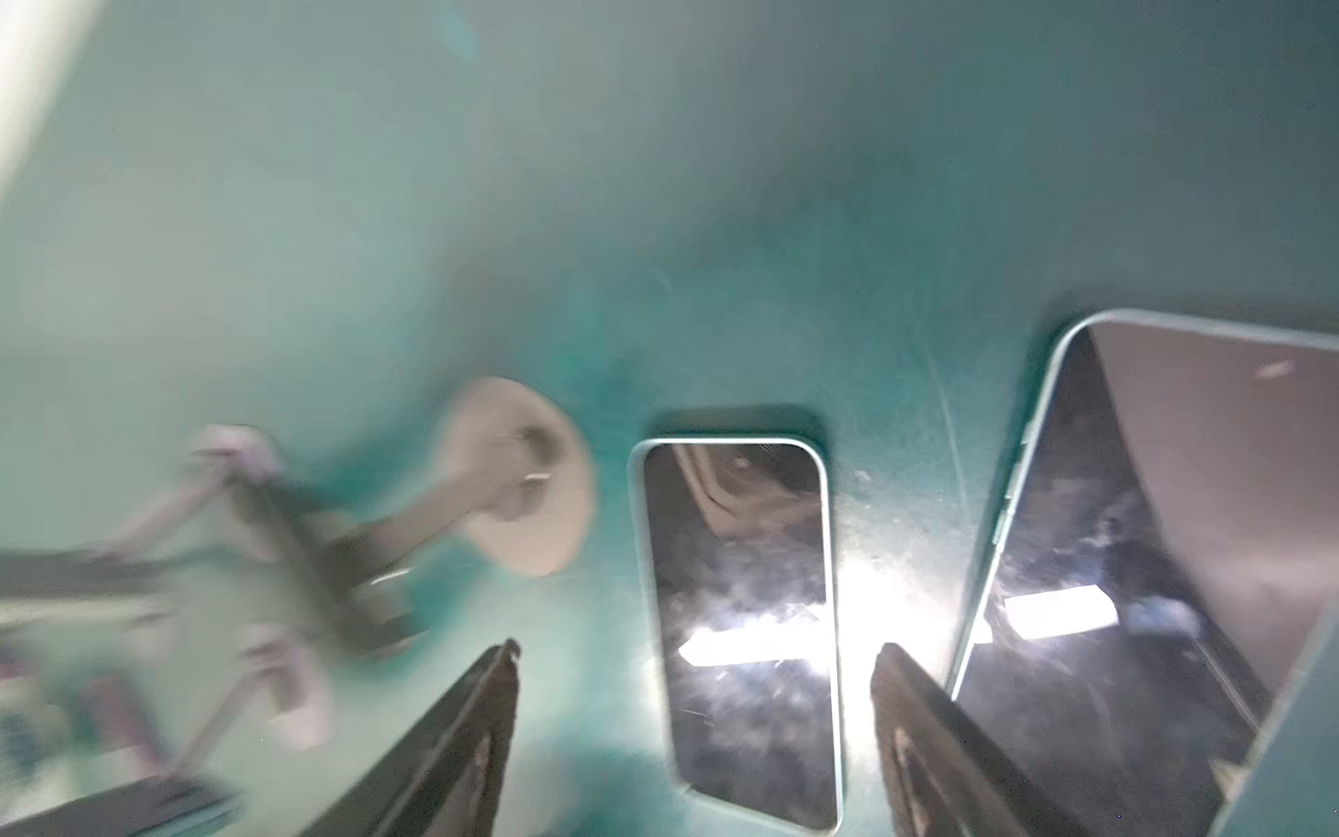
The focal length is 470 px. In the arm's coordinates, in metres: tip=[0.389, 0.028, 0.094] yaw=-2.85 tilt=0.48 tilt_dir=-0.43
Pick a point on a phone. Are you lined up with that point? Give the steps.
Phone: at (732, 495)
Where the gripper would land: (773, 518)
Error right in the picture: about -0.016 m
Error up in the picture: about 0.007 m
Picture right, in the arm's axes = (cos(yaw), sin(yaw)) = (cos(-2.85), sin(-2.85)) = (-0.958, -0.287)
Picture up, in the arm's axes = (-sin(yaw), cos(yaw)) = (0.287, -0.958)
Move = error right * picture right + error up * picture up = -0.016 * (-0.958, -0.287) + 0.007 * (0.287, -0.958) = (0.017, -0.002) m
Target = tip + move = (0.389, 0.028) + (0.017, -0.002) = (0.406, 0.026) m
Length of the move = sqrt(0.017^2 + (-0.002)^2) = 0.017 m
Lined up (within 0.02 m)? 0.017 < 0.02, so yes
